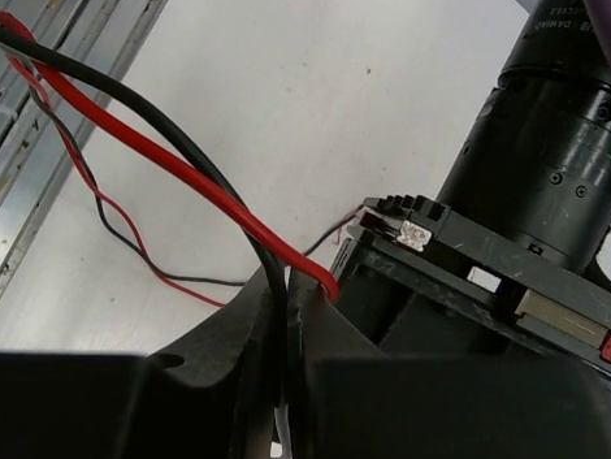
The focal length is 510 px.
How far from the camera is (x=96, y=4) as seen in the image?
0.41 meters

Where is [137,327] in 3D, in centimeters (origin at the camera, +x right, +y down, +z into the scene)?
(-13.0, 7.5, 39.7)

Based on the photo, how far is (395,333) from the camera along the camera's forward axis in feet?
0.56

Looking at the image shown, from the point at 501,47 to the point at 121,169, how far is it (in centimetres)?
52.1

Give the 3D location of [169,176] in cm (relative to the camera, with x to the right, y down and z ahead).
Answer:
(-11.3, -4.4, 42.1)

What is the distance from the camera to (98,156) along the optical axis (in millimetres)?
394

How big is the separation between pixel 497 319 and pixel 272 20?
1.346 ft

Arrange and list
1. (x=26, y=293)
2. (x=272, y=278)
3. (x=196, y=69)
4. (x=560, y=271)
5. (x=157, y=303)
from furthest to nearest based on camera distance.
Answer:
(x=196, y=69), (x=157, y=303), (x=26, y=293), (x=560, y=271), (x=272, y=278)

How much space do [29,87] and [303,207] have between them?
247 millimetres

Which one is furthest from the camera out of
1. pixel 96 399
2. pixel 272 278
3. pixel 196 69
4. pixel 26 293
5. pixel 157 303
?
pixel 196 69

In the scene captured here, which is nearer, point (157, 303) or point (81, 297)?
point (81, 297)

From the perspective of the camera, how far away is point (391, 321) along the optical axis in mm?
170

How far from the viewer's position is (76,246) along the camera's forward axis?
0.38 metres

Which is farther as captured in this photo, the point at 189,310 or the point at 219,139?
the point at 219,139

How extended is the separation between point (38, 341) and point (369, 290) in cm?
29.0

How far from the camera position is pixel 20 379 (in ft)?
0.11

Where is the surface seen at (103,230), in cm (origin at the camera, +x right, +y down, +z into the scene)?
(-15.5, 0.1, 39.2)

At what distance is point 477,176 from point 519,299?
43 millimetres

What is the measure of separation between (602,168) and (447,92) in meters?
0.47

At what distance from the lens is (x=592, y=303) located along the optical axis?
6.00 inches

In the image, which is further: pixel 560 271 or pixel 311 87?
pixel 311 87

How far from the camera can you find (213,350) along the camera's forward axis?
80 mm

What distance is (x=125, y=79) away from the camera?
410mm
